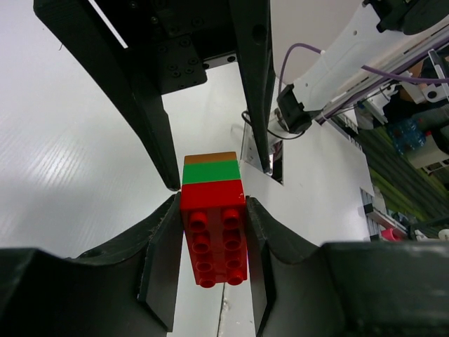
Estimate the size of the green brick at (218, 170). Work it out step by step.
Actual span ≈ 3.1 cm
Opposite edges: (183, 174), (239, 169)
Span in the image = sqrt((239 - 183)^2 + (174 - 169)^2) = 56 px
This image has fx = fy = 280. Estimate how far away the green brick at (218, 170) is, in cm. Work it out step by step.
Distance = focal length * actual span / span in the image = 280 * 3.1 / 56 = 15.5 cm
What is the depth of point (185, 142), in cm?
51.0
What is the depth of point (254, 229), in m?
0.099
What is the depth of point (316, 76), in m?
0.486
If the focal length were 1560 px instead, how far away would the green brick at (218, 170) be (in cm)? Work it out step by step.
Distance = focal length * actual span / span in the image = 1560 * 3.1 / 56 = 86.4 cm
